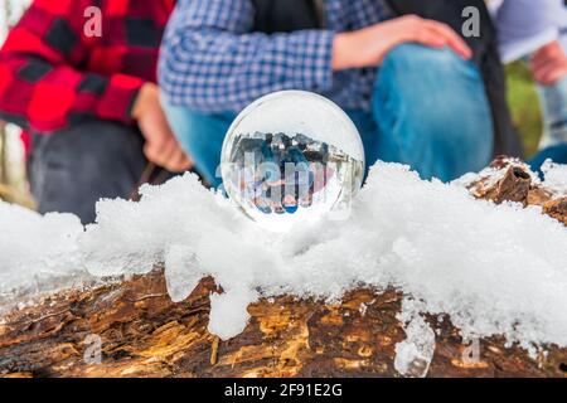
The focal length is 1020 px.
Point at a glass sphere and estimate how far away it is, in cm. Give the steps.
Position in the image: (292, 160)
Endpoints: (222, 174), (362, 145)
Size in pixels = sqrt((362 - 222)^2 + (174 - 145)^2) = 143 px
Actual size: about 8.0 cm
Depth = focal length * actual size / size in pixels = 1020 * 8.0 / 143 = 57.1 cm
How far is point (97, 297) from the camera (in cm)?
57.2
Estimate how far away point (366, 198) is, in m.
0.57
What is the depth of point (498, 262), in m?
0.53
